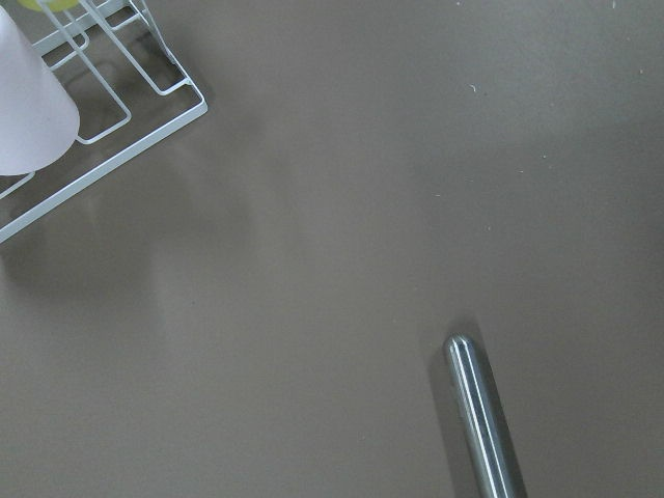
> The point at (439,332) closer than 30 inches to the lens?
yes
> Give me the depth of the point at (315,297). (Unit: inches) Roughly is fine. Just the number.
15
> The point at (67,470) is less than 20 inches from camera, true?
yes
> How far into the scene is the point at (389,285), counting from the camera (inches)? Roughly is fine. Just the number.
15
